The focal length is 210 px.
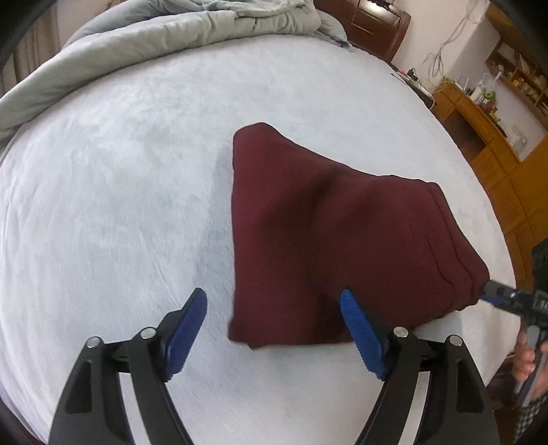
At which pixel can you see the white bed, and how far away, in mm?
(119, 205), 178 mm

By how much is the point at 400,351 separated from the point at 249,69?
58.1cm

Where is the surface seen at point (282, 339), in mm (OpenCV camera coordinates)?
(7, 91, 147)

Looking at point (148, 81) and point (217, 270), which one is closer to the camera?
point (217, 270)

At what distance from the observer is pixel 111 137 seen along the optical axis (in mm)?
217

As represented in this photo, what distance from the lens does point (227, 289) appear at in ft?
0.567

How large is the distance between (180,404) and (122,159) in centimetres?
26.9

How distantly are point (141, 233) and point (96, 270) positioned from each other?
0.060m

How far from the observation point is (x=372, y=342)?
0.073 meters

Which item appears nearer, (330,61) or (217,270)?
(217,270)

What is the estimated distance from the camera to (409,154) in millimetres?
414

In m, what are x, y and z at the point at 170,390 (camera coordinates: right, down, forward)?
(-0.084, 0.134, 0.115)

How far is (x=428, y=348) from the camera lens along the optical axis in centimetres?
5.8

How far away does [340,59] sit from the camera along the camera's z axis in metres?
0.746

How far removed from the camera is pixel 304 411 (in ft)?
0.425

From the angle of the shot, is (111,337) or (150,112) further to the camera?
(150,112)

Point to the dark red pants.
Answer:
(336,240)

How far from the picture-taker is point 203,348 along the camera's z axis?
0.466ft

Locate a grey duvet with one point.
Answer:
(153, 37)

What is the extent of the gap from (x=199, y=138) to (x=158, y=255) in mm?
165
